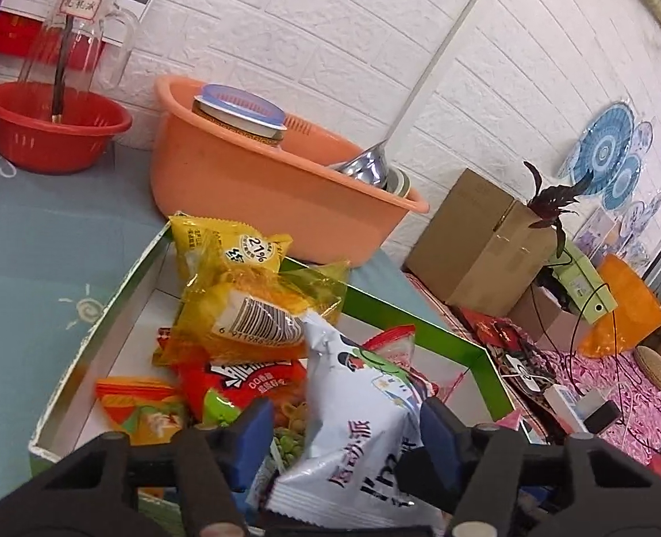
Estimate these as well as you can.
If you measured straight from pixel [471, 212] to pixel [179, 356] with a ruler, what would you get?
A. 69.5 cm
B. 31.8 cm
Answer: A
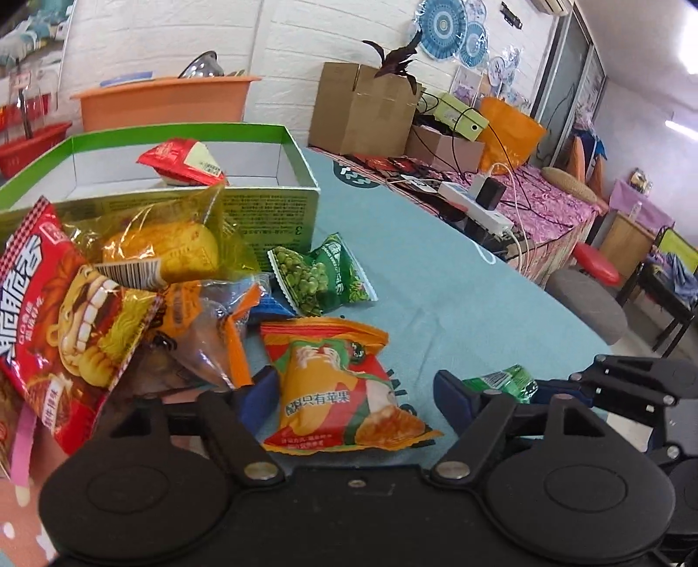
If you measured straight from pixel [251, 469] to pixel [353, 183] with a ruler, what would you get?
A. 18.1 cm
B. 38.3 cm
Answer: B
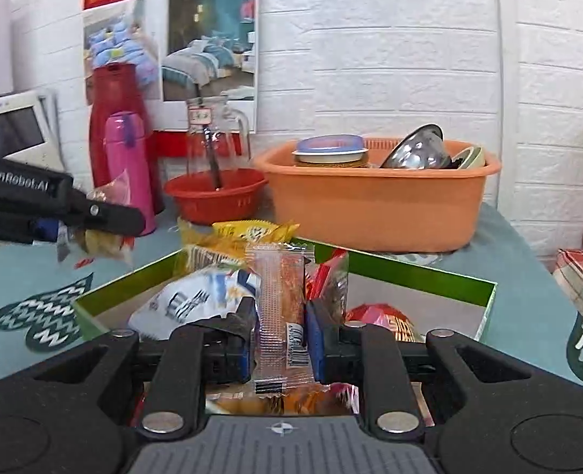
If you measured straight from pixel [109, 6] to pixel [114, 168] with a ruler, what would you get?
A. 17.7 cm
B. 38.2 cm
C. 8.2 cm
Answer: B
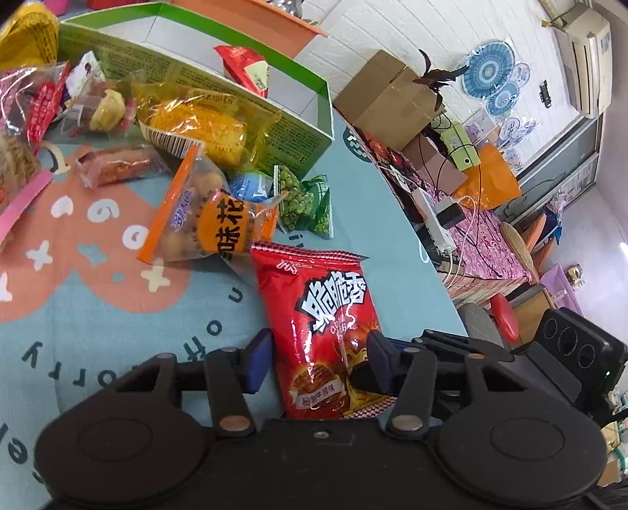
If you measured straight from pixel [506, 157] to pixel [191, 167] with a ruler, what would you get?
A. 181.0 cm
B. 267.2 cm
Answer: A
